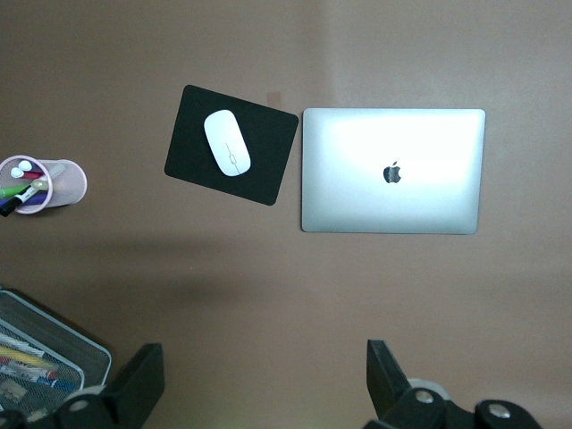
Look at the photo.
Query: Suppose the camera sits at the origin with axes x forward, y left, z up. Where, in mm, is the laptop?
Result: (589, -166, 82)
Query: Find the mouse in the camera frame (x forward, y left, z up) and report its coordinates in mm.
Result: (582, 100, 115)
